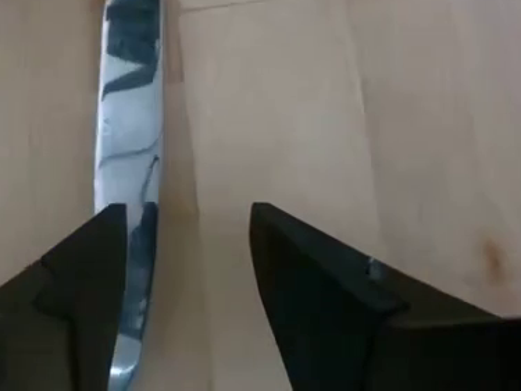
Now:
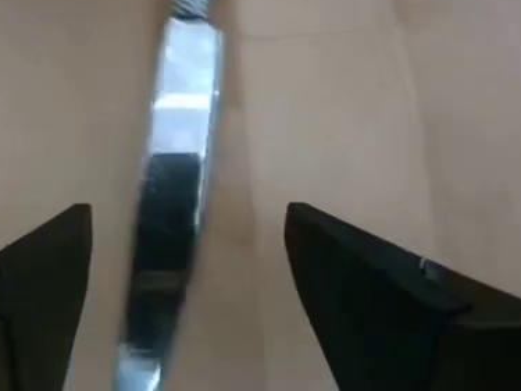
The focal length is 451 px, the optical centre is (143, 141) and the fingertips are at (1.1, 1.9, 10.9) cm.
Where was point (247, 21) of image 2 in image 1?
out of view
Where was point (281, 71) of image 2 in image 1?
[221, 43]
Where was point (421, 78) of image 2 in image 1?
[362, 50]
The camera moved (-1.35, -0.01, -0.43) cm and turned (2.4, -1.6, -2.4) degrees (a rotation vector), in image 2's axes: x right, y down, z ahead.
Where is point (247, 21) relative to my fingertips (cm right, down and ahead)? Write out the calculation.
Match in image 1: out of view, so can't triangulate
Depth by eye ~ 13.3 cm
Right of the camera = (x - centre x) * depth / focal length = (247 - 143) * 13.3 / 451 = 3.1 cm
Down from the camera = (y - centre y) * depth / focal length = (21 - 141) * 13.3 / 451 = -3.5 cm
Offset = (right, down, depth) - fingertips = (3.1, -3.5, 13.3) - (1.1, 1.9, 10.9) = (2.0, -5.4, 2.4) cm
Would the fingertips close on that exact spot? no
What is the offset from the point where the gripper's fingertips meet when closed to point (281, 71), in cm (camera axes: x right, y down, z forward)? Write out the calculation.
Match in image 1: (221, 43)
Lens distortion: small
Without the rotation = (221, 43) rotated by (-2.4, 1.6, 2.4) degrees = (237, 66)
Disparity in x = 237 - 281 = -44 px
Pixels from centre = 237 - 143 = 94 px
Depth = (focal length * move right - pixels from centre * move ahead) / disparity = (451 * (-1.35) - 94 * (-0.43)) / (-44) = (-608.85 - (-40.42)) / (-44) = -568.43 / (-44) = 12.9 cm
Right of the camera = (x - centre x) * depth / focal length = (281 - 143) * 12.9 / 451 = 3.9 cm
Down from the camera = (y - centre y) * depth / focal length = (71 - 141) * 12.9 / 451 = -2.0 cm
Offset = (right, down, depth) - fingertips = (3.9, -2.0, 12.9) - (1.1, 1.9, 10.9) = (2.8, -3.9, 2.0) cm
Would the fingertips close on that exact spot? no
